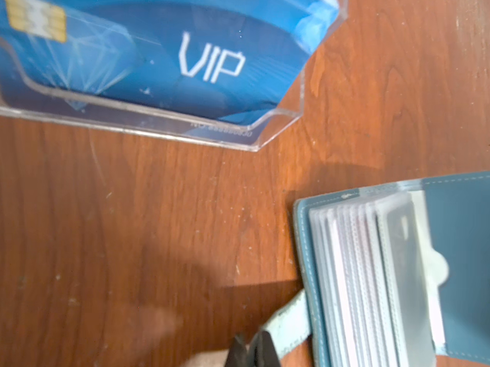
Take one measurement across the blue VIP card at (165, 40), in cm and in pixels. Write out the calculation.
Actual size: about 8.7 cm
Edge pixels: (5, 40), (321, 40)
Apparent size = 321 - 5 = 316 px
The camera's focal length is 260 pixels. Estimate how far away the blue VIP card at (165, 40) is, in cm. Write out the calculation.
Depth = focal length * actual size / apparent size = 260 * 8.7 / 316 = 7.2 cm
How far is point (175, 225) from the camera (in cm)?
10.2
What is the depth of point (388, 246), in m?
0.113
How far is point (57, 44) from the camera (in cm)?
6.7
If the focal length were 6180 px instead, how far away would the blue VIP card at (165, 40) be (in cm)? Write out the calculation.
Depth = focal length * actual size / apparent size = 6180 * 8.7 / 316 = 170.1 cm
